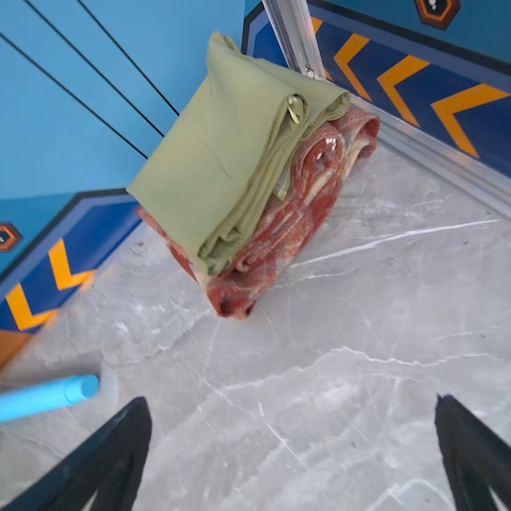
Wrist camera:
Prompt: What move do the gripper fingers need, in their own frame, to reach the olive skirt seen at (216, 168)?
Response: In the tool frame, the olive skirt seen at (216, 168) is offset from the fingertips by 74 millimetres left, 23 millimetres up and 233 millimetres forward.

Prompt: Along the approach direction, how far is the light-blue tube seen at (17, 405) past the fingertips?
Response: The forward distance from the fingertips along the tool axis to the light-blue tube seen at (17, 405) is 171 millimetres.

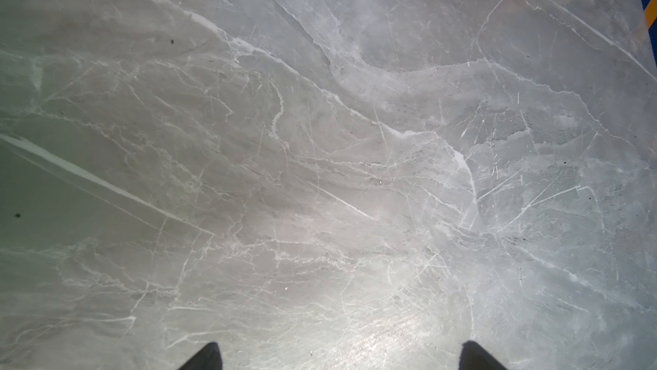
Prompt: Along the approach direction, how far is the soft bright sheen seen at (380, 343) past the fingertips?
Response: The forward distance from the fingertips along the tool axis to the soft bright sheen seen at (380, 343) is 83 millimetres.

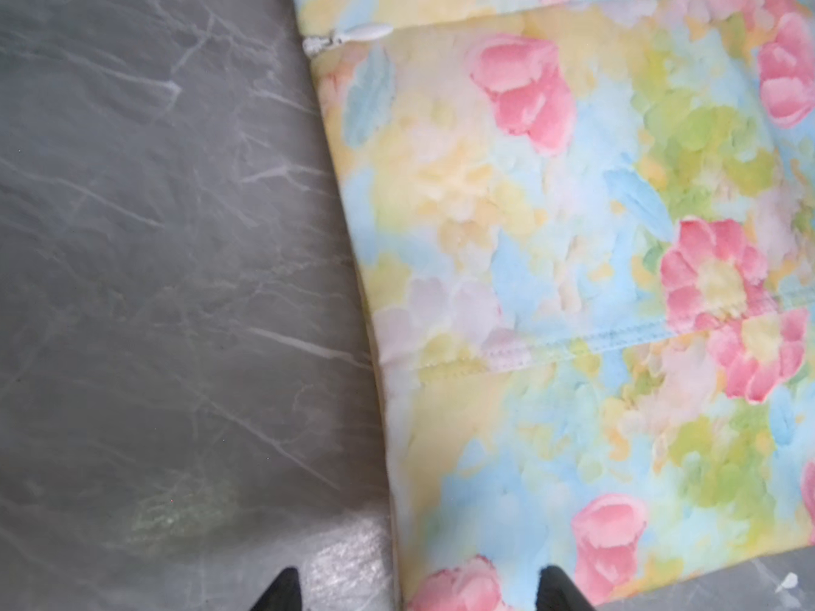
Prompt: Along the approach direction, how far is the floral skirt seen at (643, 284) past the fingertips?
Response: The forward distance from the fingertips along the tool axis to the floral skirt seen at (643, 284) is 64 millimetres.

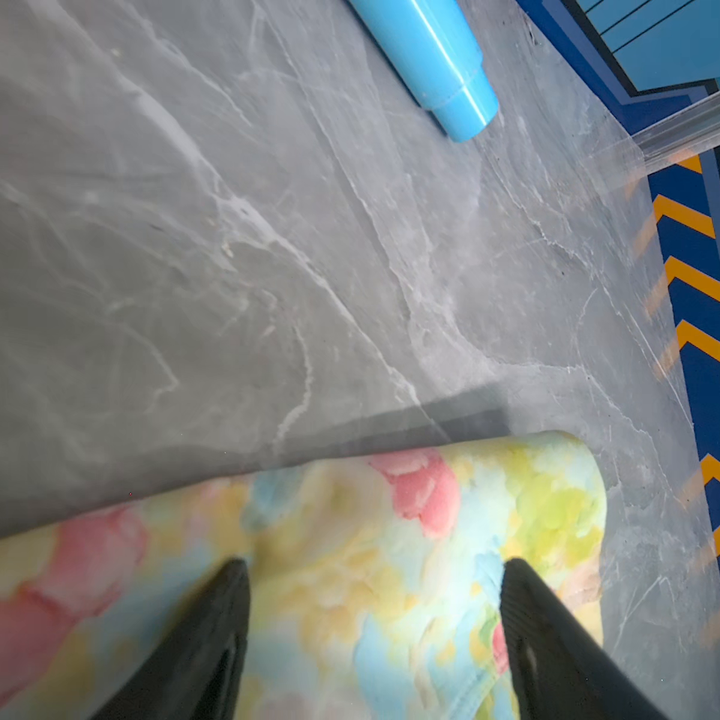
Prompt: Along the approach direction, how far is the cloth seen at (327, 518) past the fingertips?
Response: The forward distance from the fingertips along the tool axis to the cloth seen at (327, 518) is 15 millimetres.

